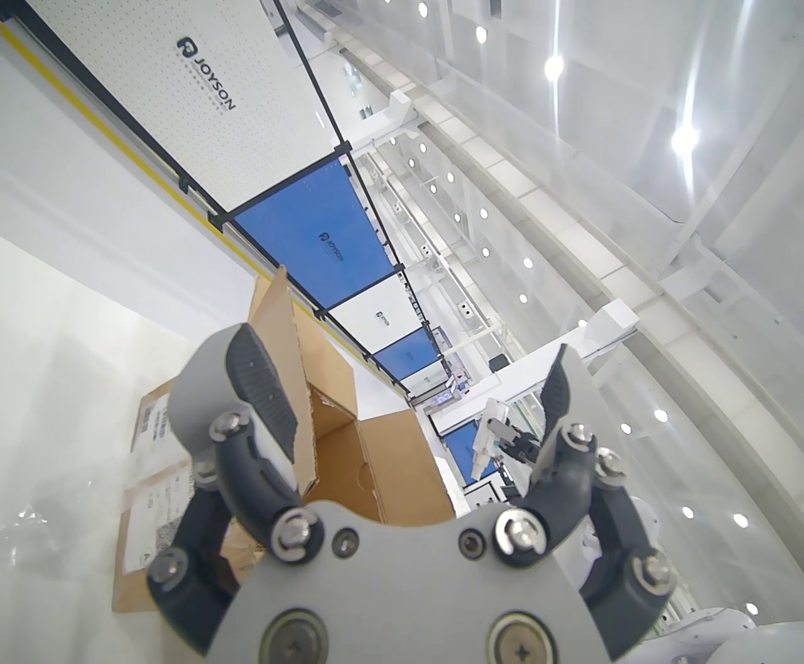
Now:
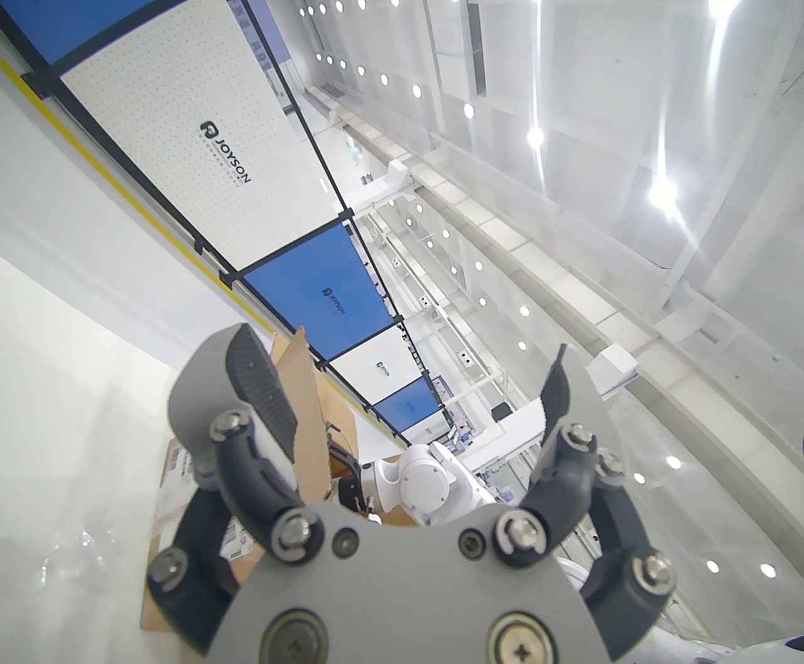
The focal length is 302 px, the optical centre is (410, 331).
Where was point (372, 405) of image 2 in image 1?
[371, 354]
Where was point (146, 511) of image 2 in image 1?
[116, 479]
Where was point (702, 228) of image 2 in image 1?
[723, 180]
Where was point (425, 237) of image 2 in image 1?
[428, 180]
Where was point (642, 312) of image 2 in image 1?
[649, 268]
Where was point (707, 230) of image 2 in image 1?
[728, 182]
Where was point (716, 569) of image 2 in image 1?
[691, 515]
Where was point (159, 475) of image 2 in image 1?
[129, 439]
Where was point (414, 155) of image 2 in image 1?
[419, 85]
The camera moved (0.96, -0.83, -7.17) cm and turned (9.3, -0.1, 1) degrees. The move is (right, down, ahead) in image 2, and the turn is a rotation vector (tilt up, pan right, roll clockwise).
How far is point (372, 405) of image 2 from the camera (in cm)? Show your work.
Match in image 1: (371, 354)
Lens distortion: small
Without the rotation = (371, 354) rotated by (-9.3, 0.1, -1) degrees = (371, 405)
Disparity in x = 371 - 372 = -1 px, too small to triangulate
Depth ~ 462.9 cm
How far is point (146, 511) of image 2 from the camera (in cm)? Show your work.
Match in image 1: (116, 479)
Lens distortion: too large to triangulate
Depth ~ 34.1 cm
